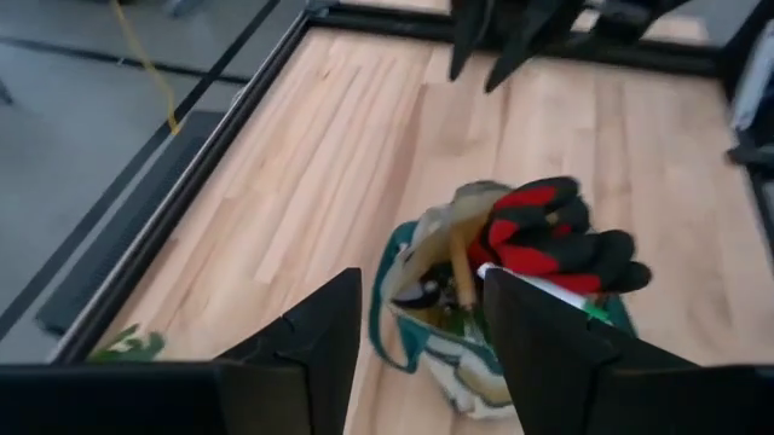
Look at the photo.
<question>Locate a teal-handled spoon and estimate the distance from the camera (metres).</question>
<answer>Not found</answer>
